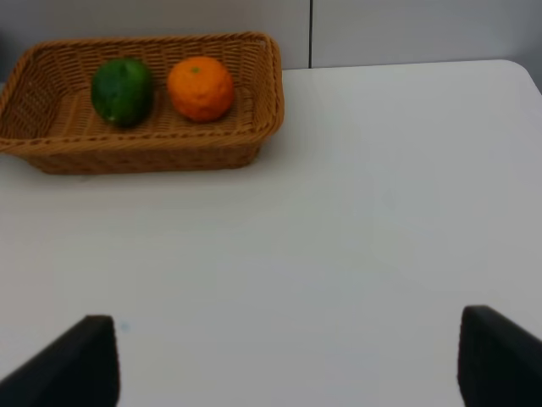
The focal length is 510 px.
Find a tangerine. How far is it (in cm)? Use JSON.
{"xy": [201, 87], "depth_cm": 55.0}
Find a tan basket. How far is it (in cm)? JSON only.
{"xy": [145, 153], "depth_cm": 50.7}
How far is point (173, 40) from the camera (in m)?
0.612
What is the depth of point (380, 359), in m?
0.397
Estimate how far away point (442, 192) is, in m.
0.516
